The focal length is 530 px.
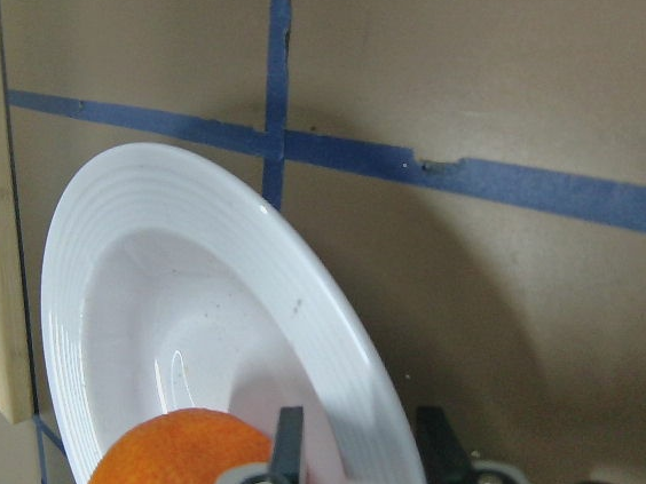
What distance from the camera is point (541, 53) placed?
0.118 meters

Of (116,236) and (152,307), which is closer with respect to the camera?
(116,236)

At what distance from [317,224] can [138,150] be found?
0.201ft

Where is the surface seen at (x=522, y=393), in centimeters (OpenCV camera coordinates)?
(5.1, 3.9, 13.5)

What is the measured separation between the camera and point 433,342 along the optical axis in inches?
5.88

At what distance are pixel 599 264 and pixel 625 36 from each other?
48 millimetres

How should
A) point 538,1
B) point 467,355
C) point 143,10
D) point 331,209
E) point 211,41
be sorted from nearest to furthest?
point 538,1, point 467,355, point 331,209, point 211,41, point 143,10

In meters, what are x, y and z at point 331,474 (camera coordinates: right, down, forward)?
(0.003, 0.074, 0.169)

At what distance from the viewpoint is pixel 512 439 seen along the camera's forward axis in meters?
0.140

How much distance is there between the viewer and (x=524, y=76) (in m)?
0.122

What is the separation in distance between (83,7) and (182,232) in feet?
0.492

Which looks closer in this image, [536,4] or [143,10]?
[536,4]

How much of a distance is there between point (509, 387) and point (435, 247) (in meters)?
0.041

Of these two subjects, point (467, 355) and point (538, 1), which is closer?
point (538, 1)

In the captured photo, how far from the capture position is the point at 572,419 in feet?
0.422

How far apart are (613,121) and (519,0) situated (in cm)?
3.5

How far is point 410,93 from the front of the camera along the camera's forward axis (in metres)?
0.141

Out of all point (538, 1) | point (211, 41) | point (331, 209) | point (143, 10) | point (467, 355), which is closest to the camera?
point (538, 1)

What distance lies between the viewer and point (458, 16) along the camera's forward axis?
5.09 inches

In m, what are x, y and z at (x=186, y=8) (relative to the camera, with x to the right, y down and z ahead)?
(-0.051, -0.087, 0.196)

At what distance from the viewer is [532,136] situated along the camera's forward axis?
0.123 m

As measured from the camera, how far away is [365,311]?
162 mm

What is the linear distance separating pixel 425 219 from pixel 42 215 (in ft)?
0.865
